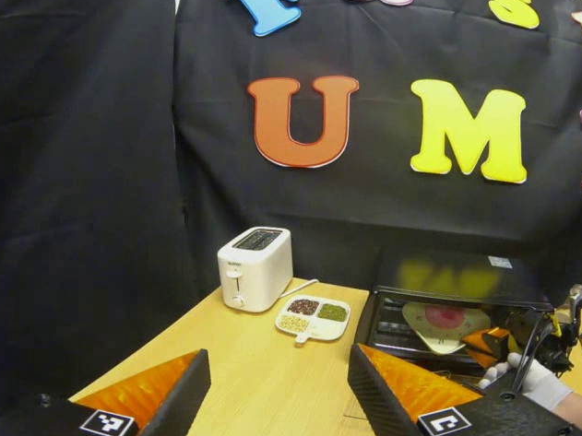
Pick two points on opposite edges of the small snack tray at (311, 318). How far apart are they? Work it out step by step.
True span ≈ 14.6 cm
Opposite edges: (277, 315), (345, 326)
Span in the image = √((345 - 277)² + (326 - 315)²) = 69 px
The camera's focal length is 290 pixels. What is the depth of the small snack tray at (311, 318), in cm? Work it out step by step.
Distance = focal length · true span / span in the image = 290 · 14.6 / 69 = 61.4 cm
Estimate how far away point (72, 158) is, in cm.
55.3
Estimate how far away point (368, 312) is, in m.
0.439
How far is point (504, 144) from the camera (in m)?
0.567
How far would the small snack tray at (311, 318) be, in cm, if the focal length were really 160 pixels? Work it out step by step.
Distance = focal length · true span / span in the image = 160 · 14.6 / 69 = 33.9 cm
